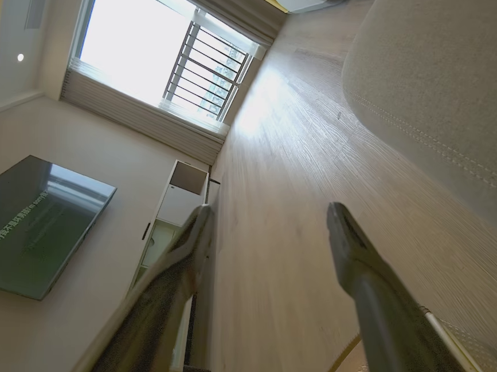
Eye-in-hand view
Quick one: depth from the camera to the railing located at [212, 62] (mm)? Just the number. 3675
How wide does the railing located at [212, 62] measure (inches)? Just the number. 33.0
